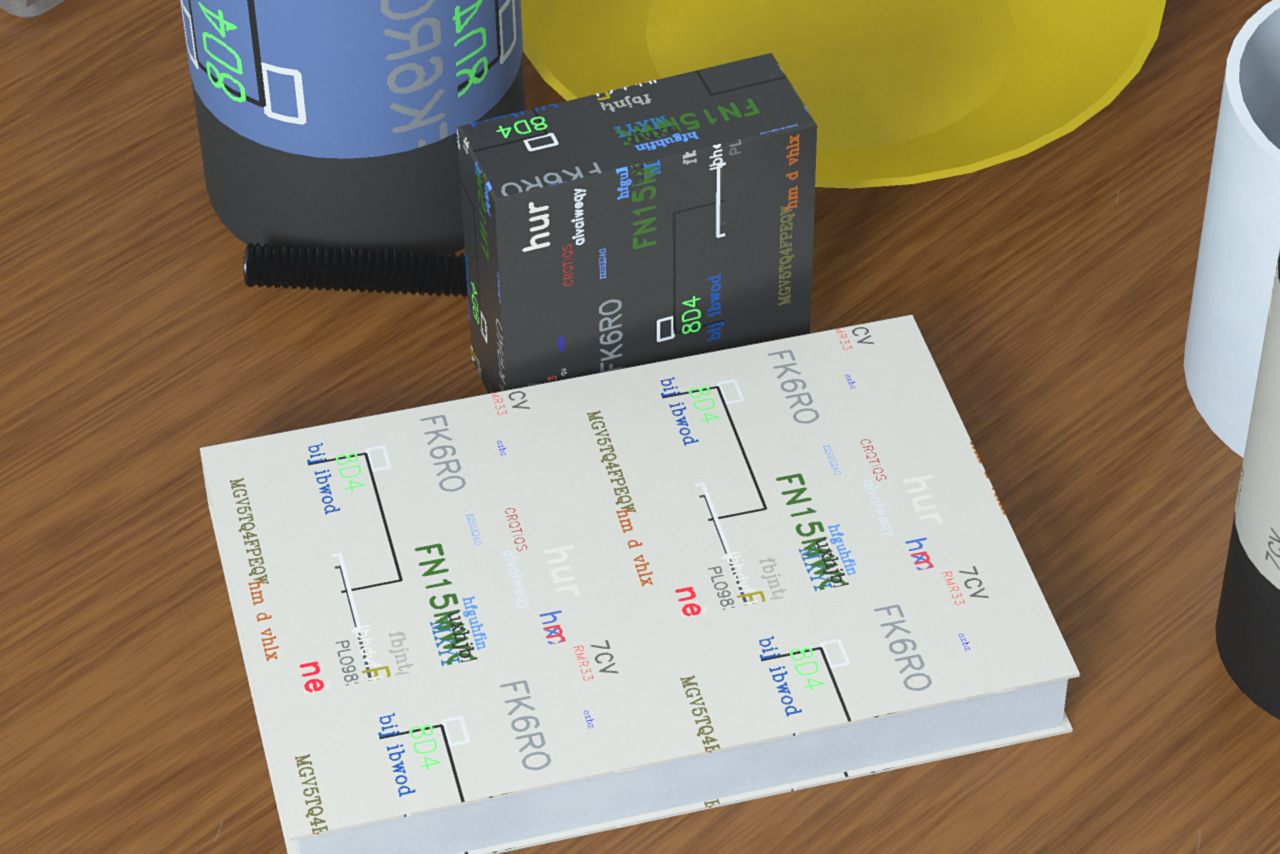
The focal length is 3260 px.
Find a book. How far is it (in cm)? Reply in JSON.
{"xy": [627, 597], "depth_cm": 74.9}
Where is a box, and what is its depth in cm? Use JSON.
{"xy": [639, 225], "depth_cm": 78.1}
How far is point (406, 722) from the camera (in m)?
0.724
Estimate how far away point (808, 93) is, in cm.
90.4
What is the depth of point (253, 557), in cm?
76.0
